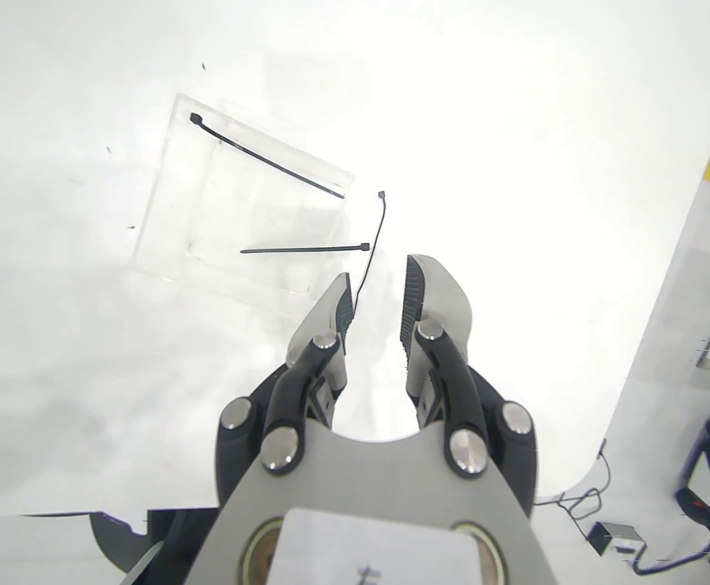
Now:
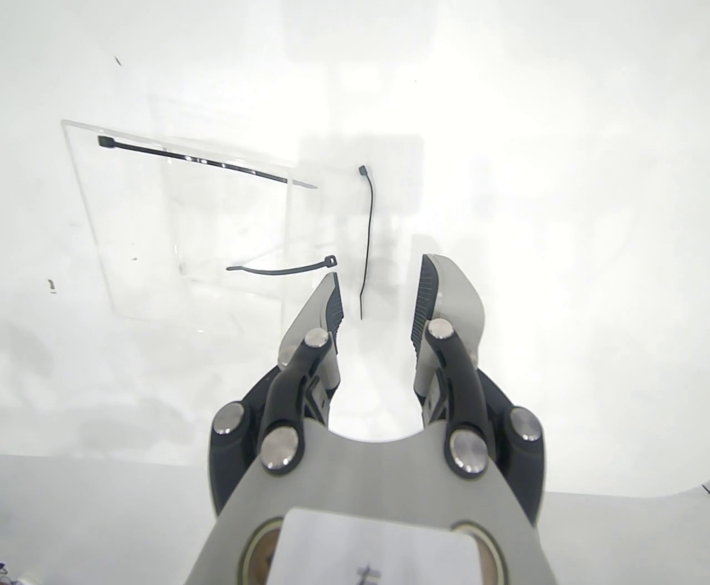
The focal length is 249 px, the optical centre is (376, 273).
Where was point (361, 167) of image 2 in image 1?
[381, 192]
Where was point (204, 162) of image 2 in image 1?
[253, 155]
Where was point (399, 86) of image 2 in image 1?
[414, 148]
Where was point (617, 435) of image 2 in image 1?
hidden
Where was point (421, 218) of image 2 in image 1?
[415, 237]
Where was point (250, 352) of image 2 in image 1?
[229, 344]
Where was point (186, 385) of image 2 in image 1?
[128, 383]
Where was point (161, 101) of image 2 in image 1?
[232, 105]
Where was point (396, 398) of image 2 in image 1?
[367, 400]
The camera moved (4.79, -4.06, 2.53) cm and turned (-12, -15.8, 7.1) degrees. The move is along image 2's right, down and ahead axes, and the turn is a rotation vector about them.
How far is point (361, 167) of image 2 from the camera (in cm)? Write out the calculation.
In image 1: (381, 192)
Lens distortion: small
Without the rotation = (381, 192) rotated by (12, 15.8, -7.1) degrees = (441, 119)
Disparity in x = 441 - 361 = 80 px
Pixels from centre = 441 - 376 = 65 px
Depth = (focal length * move right - pixels from centre * move ahead) / disparity = (249 * 4.79 - 65 * 2.53) / 80 = (1192.71 - 164.45) / 80 = 1028.26 / 80 = 12.9 cm
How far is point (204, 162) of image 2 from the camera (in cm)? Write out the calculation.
In image 1: (253, 155)
Lens distortion: small
Without the rotation = (253, 155) rotated by (12, 15.8, -7.1) degrees = (304, 113)
Disparity in x = 304 - 204 = 100 px
Pixels from centre = 304 - 376 = -72 px
Depth = (focal length * move right - pixels from centre * move ahead) / disparity = (249 * 4.79 - (-72) * 2.53) / 100 = (1192.71 - (-182.16)) / 100 = 1374.87 / 100 = 13.7 cm
